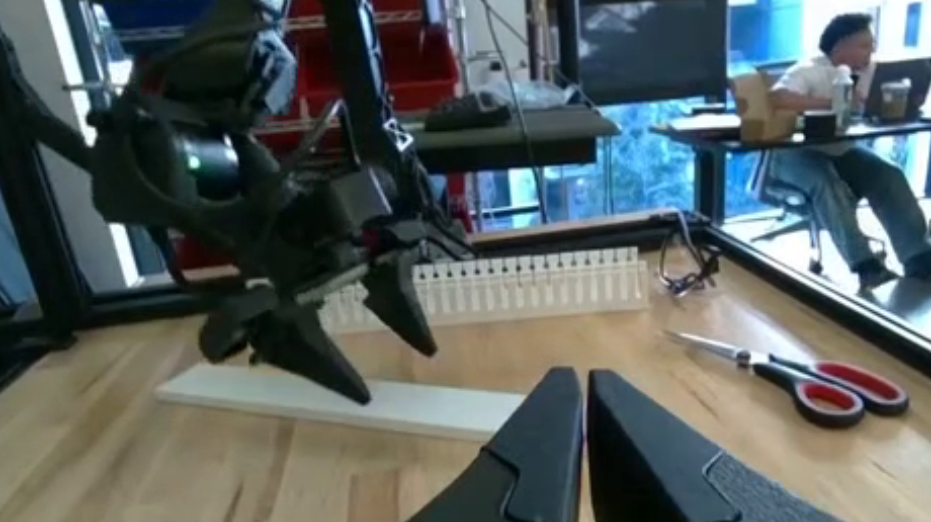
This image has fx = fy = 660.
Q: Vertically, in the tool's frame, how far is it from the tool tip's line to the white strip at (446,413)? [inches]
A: 7.6 in down.
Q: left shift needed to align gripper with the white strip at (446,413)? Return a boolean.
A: True
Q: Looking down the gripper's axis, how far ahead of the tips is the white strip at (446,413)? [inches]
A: 12.3 in.
